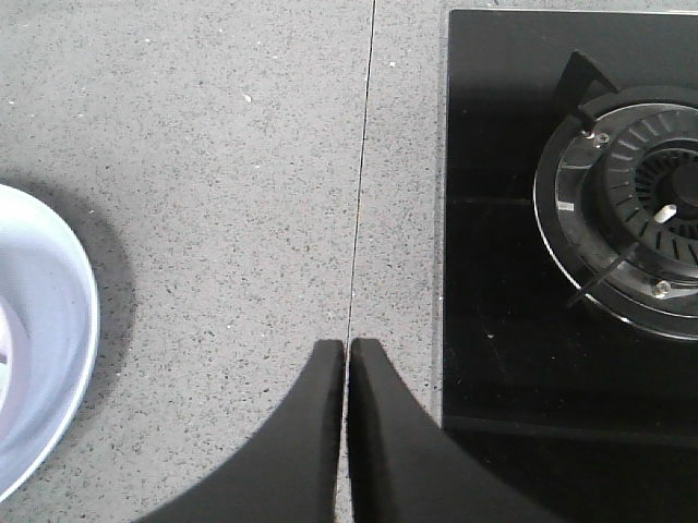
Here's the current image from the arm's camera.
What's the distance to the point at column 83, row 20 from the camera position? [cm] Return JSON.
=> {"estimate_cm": 46.1}
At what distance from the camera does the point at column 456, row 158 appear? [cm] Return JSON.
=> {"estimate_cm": 38.9}
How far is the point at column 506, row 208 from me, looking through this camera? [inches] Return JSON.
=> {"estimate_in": 14.5}
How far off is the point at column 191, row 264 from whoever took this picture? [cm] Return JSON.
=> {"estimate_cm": 37.1}
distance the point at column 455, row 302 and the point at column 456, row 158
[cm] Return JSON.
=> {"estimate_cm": 10.9}
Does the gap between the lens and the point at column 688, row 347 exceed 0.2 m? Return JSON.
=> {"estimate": true}
